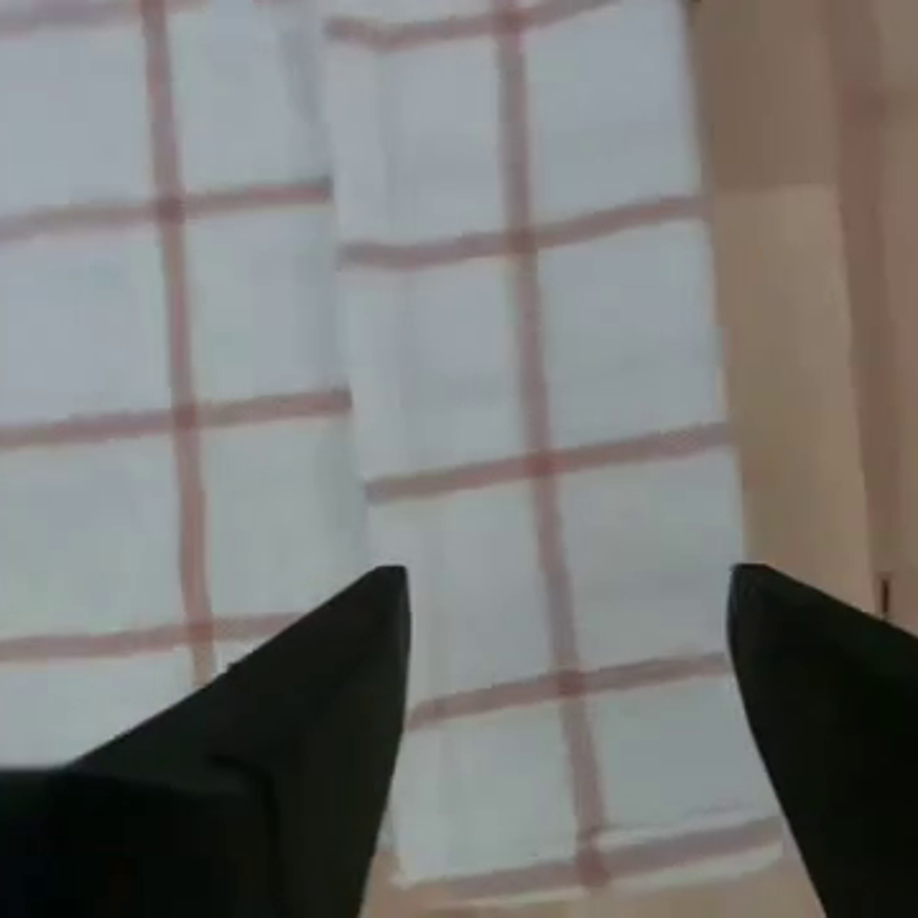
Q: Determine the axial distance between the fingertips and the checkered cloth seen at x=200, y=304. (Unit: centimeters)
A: 13.7 centimeters from the fingertips.
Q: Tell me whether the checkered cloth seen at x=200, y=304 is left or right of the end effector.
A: Should be left.
